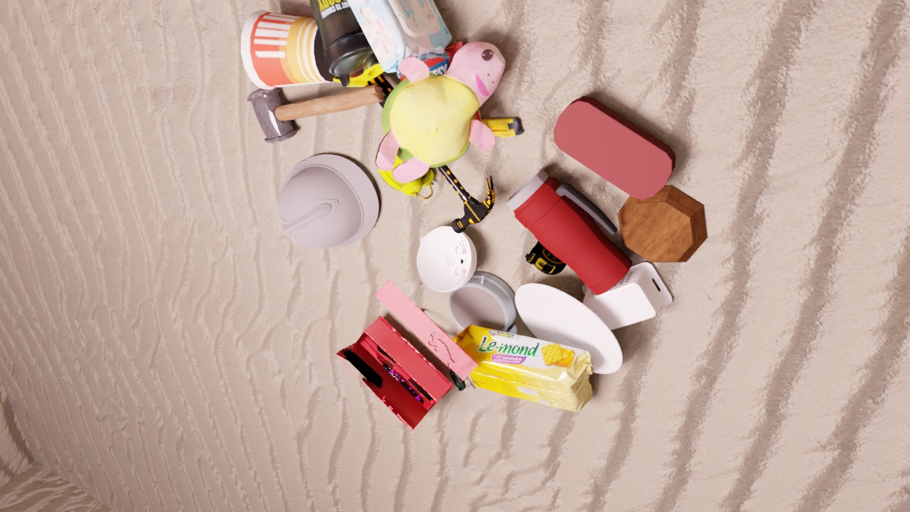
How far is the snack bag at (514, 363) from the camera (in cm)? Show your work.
Edges: (452, 338), (592, 372)
Real size parallel to the image plane ~ 25.3 cm
Size in the image = sqrt((592 - 452)**2 + (372 - 338)**2) = 144 px
Focal length ~ 650 px
Distance = focal length * real size / size in the image = 650 * 25.3 / 144 = 114.2 cm
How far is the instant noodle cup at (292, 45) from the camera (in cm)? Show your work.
Edges: (240, 49), (322, 49)
Real size parallel to the image plane ~ 13.3 cm
Size in the image = 322 - 240 = 82 px
Distance = focal length * real size / size in the image = 650 * 13.3 / 82 = 105.4 cm
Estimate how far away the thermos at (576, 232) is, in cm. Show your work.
Edges: (524, 184), (623, 277)
Real size parallel to the image plane ~ 20.5 cm
Size in the image = sqrt((623 - 524)**2 + (277 - 184)**2) = 136 px
Distance = focal length * real size / size in the image = 650 * 20.5 / 136 = 98.0 cm
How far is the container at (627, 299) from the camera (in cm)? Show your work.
Edges: (590, 309), (662, 279)
Real size parallel to the image plane ~ 12.3 cm
Size in the image = sqrt((662 - 590)**2 + (309 - 279)**2) = 78 px
Distance = focal length * real size / size in the image = 650 * 12.3 / 78 = 102.5 cm
